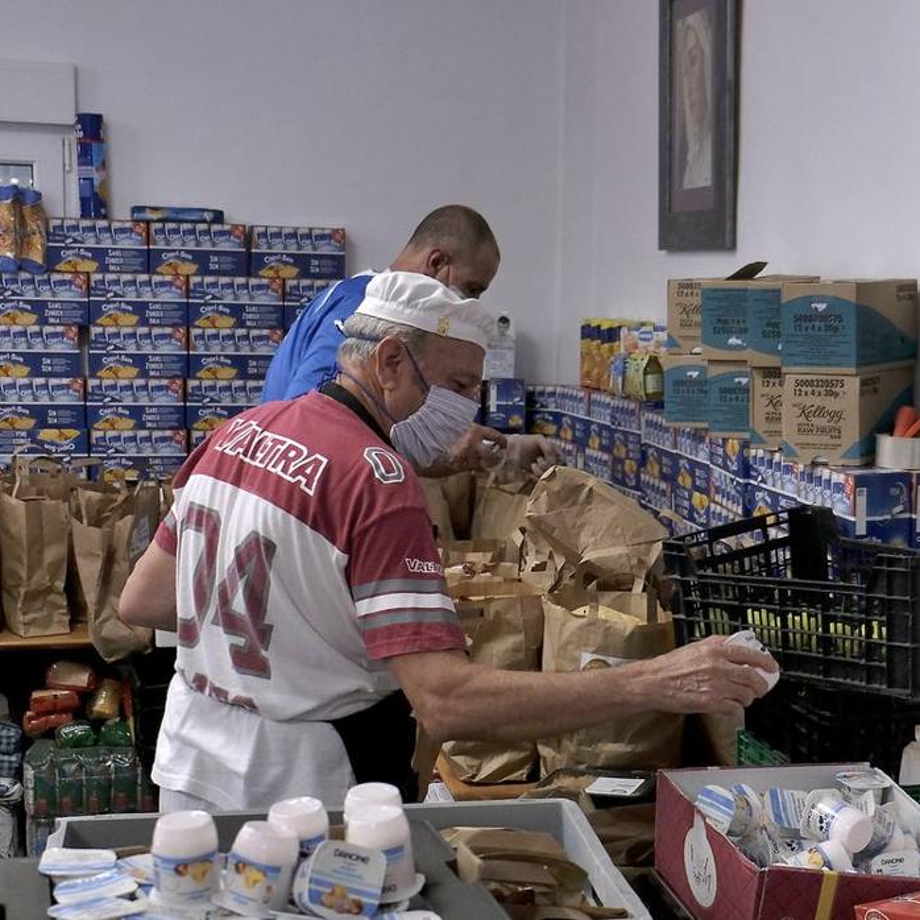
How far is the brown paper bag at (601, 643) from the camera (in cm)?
257.0
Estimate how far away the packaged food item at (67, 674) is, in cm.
442.6
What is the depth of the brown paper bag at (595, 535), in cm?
311.7
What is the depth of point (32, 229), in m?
5.609
